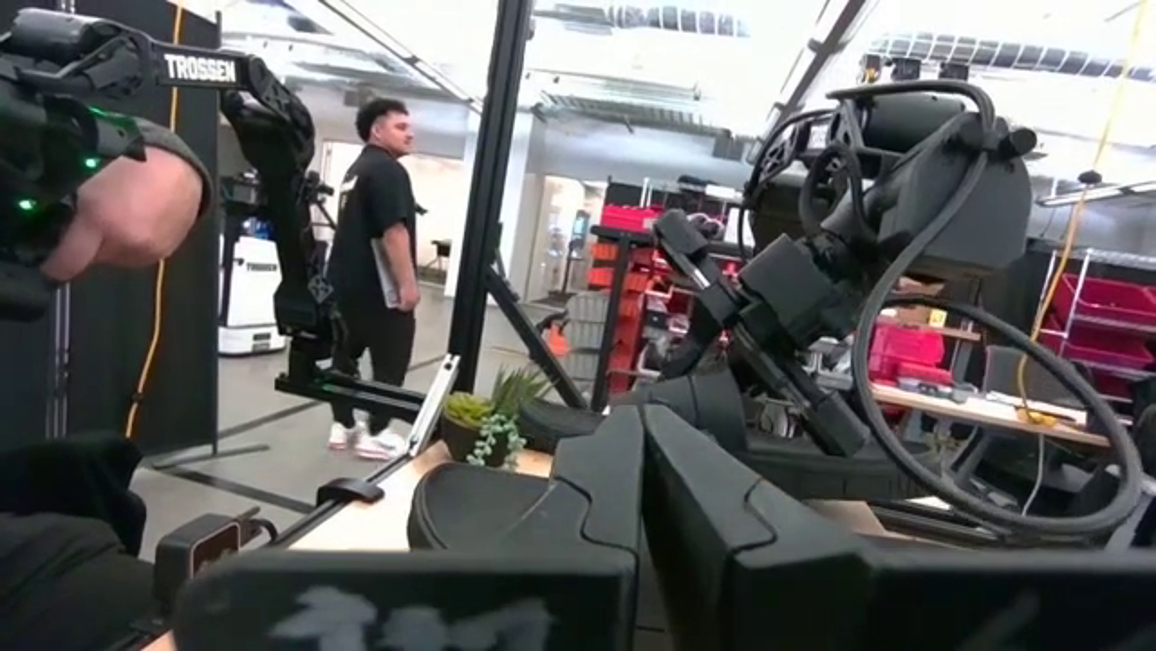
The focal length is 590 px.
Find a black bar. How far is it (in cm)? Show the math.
Pixel: (499, 288)
Edges: (486, 271), (577, 408)
Apparent size = √((577 - 486)² + (408 - 271)²) = 164 px
Real size ≈ 21.2 cm
Distance = focal length · real size / apparent size = 590 · 21.2 / 164 = 76.3 cm
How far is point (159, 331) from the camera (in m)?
2.058
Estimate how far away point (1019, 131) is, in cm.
28.1
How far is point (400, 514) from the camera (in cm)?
54.4
